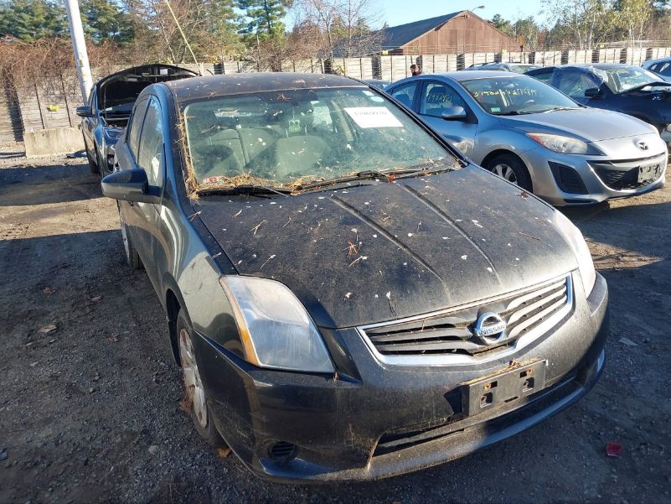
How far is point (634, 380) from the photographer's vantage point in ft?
9.56

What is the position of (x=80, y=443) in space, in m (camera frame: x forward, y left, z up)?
(2.67, 1.27, -0.95)

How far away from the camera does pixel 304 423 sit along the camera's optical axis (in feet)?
6.23

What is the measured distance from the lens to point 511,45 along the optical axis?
58.0 meters

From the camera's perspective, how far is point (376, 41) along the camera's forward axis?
31.0 m

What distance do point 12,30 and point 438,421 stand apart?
48935 mm

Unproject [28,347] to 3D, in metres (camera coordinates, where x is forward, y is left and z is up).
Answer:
(3.70, 2.11, -0.66)

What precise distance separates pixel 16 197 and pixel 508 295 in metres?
9.53

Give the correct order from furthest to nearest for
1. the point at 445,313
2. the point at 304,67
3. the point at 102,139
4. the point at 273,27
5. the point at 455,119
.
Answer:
the point at 273,27
the point at 304,67
the point at 102,139
the point at 455,119
the point at 445,313

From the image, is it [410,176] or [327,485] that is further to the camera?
[410,176]

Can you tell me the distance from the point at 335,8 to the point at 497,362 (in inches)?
1091

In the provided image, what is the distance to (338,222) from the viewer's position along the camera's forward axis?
2.47m

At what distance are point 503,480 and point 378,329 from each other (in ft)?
3.18

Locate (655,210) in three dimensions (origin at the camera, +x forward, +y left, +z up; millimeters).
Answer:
(5963, -3581, 460)

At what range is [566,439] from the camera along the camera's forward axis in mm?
2510

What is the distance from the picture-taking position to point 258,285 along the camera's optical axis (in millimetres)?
2067

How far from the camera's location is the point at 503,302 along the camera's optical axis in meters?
2.09

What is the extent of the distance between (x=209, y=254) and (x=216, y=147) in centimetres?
97

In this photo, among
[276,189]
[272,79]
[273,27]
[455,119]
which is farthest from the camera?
[273,27]

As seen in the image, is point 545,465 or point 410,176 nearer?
point 545,465

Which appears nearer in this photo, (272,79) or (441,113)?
(272,79)

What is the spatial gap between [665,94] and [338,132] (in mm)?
7064

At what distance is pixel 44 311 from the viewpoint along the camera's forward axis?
4295mm
